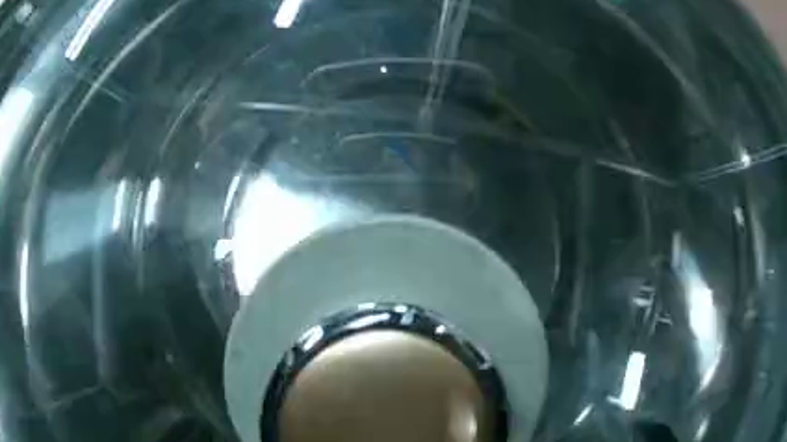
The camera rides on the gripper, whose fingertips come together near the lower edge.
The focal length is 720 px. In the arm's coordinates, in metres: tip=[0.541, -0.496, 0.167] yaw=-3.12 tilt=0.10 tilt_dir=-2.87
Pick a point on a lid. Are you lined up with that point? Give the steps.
Lid: at (370, 155)
Where the gripper would land: (427, 435)
Offset right in the image ≈ -0.013 m
Offset up in the image ≈ 0.059 m
Image right, in the arm's axes = (cos(yaw), sin(yaw)) = (cos(-3.12), sin(-3.12)) = (-1.000, -0.022)
Image up, in the arm's axes = (-sin(yaw), cos(yaw)) = (0.022, -1.000)
Move = offset right · image right + offset up · image up = -0.013 · (-1.000, -0.022) + 0.059 · (0.022, -1.000) = (0.014, -0.059) m
Goal = tip + move = (0.541, -0.496) + (0.014, -0.059) = (0.555, -0.555) m
Length of the move = √(0.014² + (-0.059)²) = 0.061 m
Lined up (within 0.02 m)? 0.061 ≥ 0.02, so no
